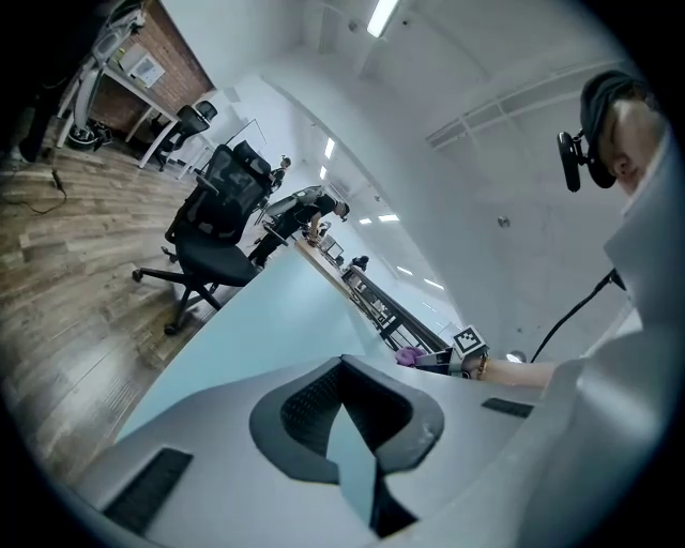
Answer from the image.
### how far is pixel (336, 252) from pixel (332, 335) in real life
4.67 metres

### Is pixel (259, 366) more remote from the camera than pixel (336, 252)?
No

### I want to know how far pixel (456, 243) is from the camera.
2.77 metres

### is the camera less than 1.5 metres away from pixel (410, 322)
Yes

### Checking: how far is pixel (332, 335) from my camera right now?
0.44 metres

